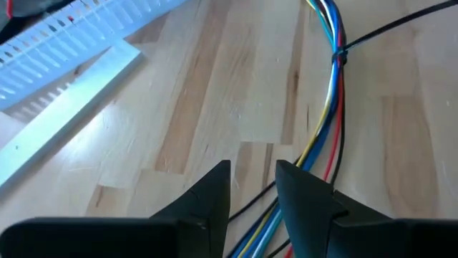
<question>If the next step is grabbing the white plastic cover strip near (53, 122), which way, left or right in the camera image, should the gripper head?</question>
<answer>left</answer>
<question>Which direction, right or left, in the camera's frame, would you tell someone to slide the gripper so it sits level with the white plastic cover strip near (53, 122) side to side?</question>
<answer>left</answer>
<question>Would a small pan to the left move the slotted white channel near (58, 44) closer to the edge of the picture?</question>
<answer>no</answer>
